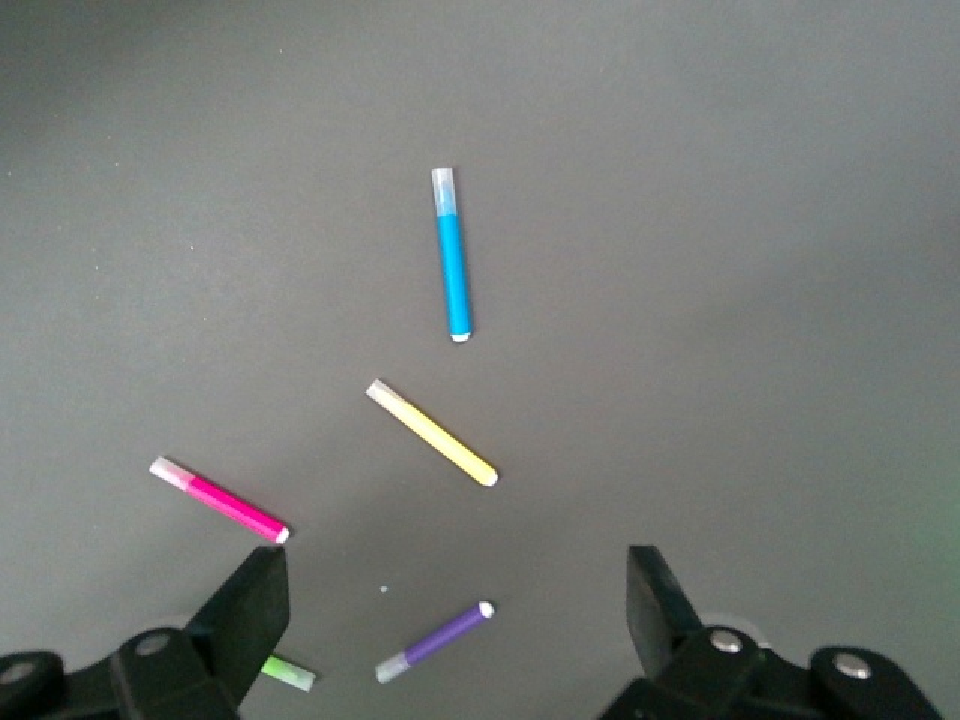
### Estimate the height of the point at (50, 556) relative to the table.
Roughly 0 centimeters

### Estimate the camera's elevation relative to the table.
Roughly 46 centimeters

